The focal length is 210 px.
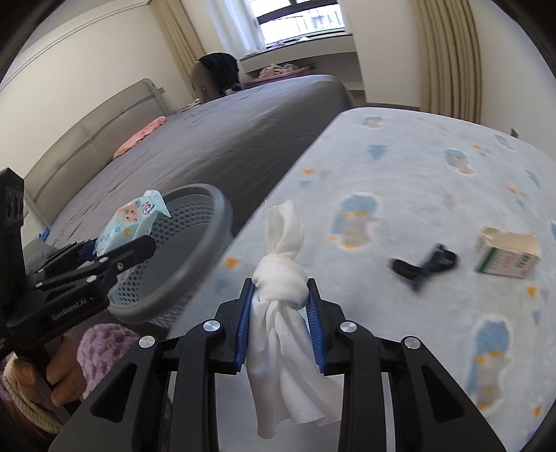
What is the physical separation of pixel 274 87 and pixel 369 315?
1.029 m

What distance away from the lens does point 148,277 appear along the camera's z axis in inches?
15.24

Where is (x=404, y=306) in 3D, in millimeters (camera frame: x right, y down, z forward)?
(103, 57, 148)

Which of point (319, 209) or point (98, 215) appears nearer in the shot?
point (319, 209)

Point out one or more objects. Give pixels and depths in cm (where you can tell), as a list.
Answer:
- torn-open white carton (508, 257)
- purple sleeve (104, 348)
- white tissue (281, 288): 10.5 cm

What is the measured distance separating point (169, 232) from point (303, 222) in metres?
0.320

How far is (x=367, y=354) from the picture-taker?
6.1 centimetres

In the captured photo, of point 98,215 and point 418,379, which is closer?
point 418,379

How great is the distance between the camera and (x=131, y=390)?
0.041 metres

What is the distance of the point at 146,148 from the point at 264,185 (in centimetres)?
78.7

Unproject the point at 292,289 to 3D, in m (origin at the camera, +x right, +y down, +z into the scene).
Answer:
(0.007, 0.026, 0.106)

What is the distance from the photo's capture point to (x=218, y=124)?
0.603 meters

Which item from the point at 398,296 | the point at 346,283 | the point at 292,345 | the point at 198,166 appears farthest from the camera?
the point at 198,166

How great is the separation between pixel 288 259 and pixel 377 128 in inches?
15.16

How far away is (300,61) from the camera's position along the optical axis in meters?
1.834

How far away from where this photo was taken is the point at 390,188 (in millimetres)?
240

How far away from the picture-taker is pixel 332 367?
6.5cm

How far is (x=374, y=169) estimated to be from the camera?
273 mm
